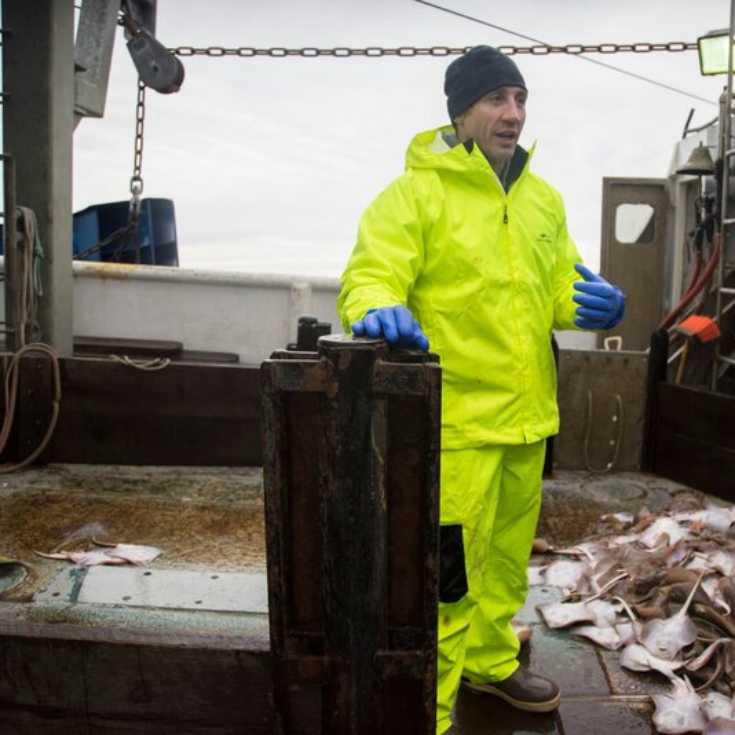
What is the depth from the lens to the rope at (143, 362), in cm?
450.0
